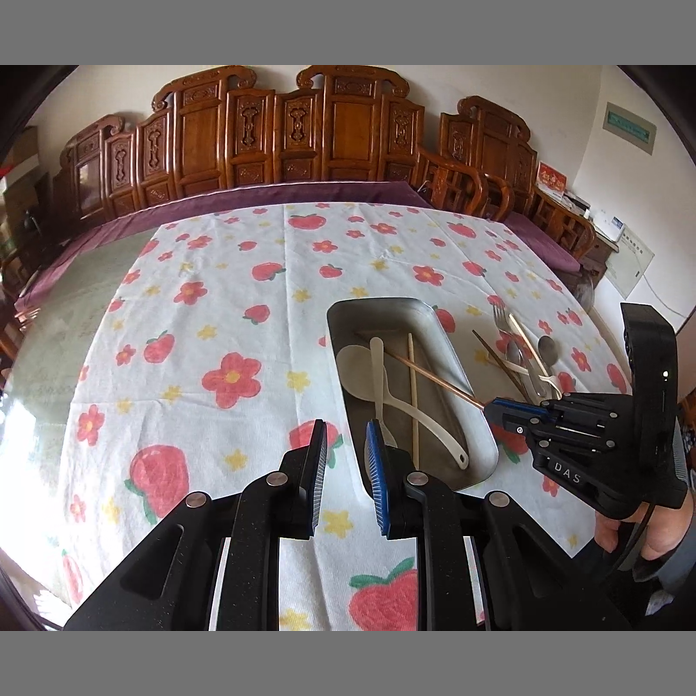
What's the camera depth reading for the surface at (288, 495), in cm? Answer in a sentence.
The camera is separated from the surface at (288, 495) by 7.7 centimetres.
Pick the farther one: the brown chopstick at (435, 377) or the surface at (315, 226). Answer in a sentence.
In terms of distance to the camera, between the brown chopstick at (435, 377) and the surface at (315, 226) the larger belongs to the surface at (315, 226).
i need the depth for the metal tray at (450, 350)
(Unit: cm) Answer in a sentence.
Measured from the camera, the metal tray at (450, 350) is 26.0 centimetres away.
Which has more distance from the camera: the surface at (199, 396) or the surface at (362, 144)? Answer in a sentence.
Of the surface at (362, 144) and the surface at (199, 396), the more distant from the viewpoint is the surface at (362, 144).
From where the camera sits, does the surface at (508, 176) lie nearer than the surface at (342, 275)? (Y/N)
N.
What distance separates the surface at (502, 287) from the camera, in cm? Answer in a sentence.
The camera sees the surface at (502, 287) at a depth of 44.1 centimetres.
